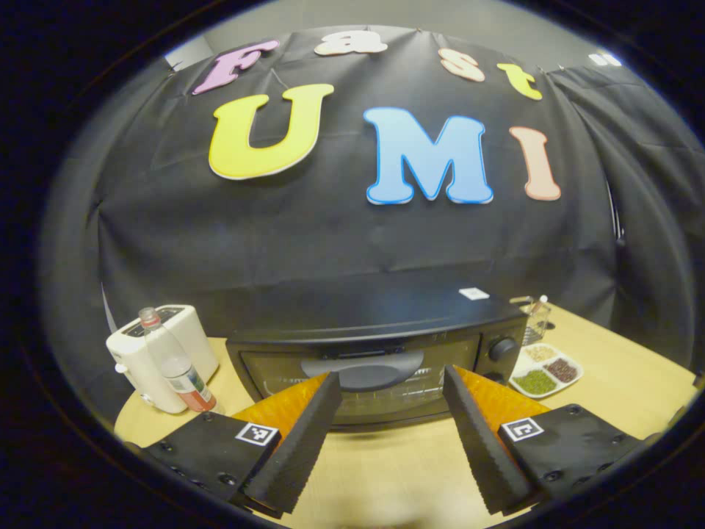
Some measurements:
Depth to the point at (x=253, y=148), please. 20.3 inches
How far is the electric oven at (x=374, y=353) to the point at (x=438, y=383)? 3.9 inches
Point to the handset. no handset visible
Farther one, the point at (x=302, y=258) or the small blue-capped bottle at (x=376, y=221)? not in view
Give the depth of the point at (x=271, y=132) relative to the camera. 20.5 inches
